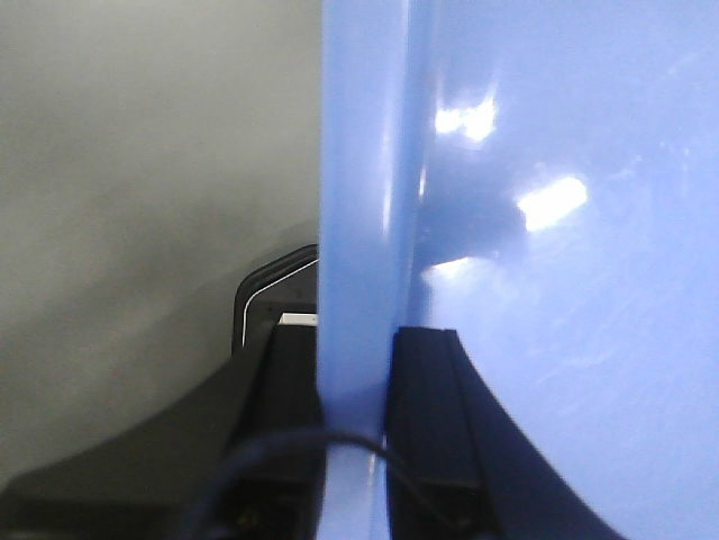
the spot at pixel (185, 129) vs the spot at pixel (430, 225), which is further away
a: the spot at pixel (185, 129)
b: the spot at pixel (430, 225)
a
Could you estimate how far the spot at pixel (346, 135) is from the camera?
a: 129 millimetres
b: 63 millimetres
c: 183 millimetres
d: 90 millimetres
d
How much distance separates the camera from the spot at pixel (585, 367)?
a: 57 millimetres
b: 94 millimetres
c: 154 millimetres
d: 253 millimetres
c
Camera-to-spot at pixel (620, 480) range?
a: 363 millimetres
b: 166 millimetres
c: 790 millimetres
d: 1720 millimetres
b
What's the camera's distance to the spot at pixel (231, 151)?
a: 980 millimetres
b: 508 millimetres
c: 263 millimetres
a
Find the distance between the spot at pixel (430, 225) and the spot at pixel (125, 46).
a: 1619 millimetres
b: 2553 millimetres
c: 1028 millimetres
c
